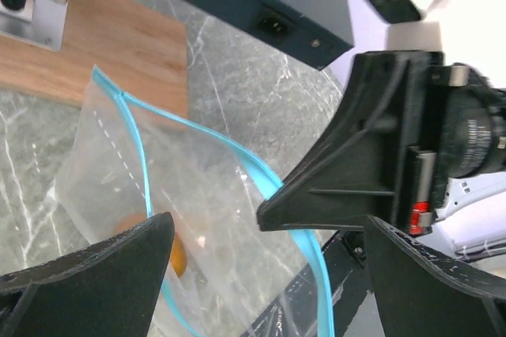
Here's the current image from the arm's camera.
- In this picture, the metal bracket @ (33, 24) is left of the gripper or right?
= left
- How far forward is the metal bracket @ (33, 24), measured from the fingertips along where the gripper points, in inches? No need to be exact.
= 13
